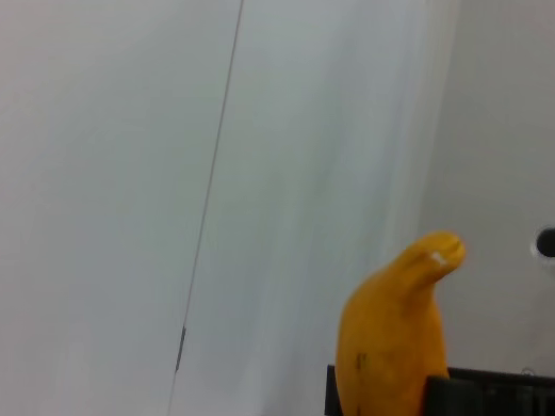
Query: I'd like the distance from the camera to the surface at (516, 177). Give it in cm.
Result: 151 cm
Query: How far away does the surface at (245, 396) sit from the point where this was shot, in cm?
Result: 77 cm
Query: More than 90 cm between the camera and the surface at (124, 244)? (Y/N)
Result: N
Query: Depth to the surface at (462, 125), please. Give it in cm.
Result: 155 cm
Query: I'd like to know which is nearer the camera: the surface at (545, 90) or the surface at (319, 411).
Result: The surface at (319, 411)
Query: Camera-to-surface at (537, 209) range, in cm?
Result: 149 cm
